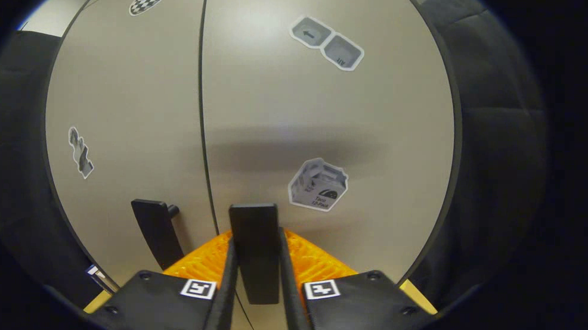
> please estimate depth for the point at 254,71
A: 17 mm
B: 34 mm
C: 135 mm
D: 67 mm
C
> i need the depth for the point at 233,28
A: 63 mm
B: 234 mm
C: 121 mm
C
> Depth estimate for the point at 271,101, please.
A: 35 mm
B: 71 mm
C: 144 mm
C
> If I'm looking through this camera, how far away is the point at 204,60?
A: 87 mm
B: 127 mm
B
> Let me know the depth of the point at 245,69.
A: 46 mm
B: 134 mm
C: 79 mm
B
> The point at 394,80 — depth?
A: 41 mm
B: 152 mm
C: 294 mm
D: 79 mm
B
> Tell me how far into the scene the point at 178,13 sits, measured from the camera.
A: 106 mm
B: 460 mm
C: 172 mm
D: 282 mm
A
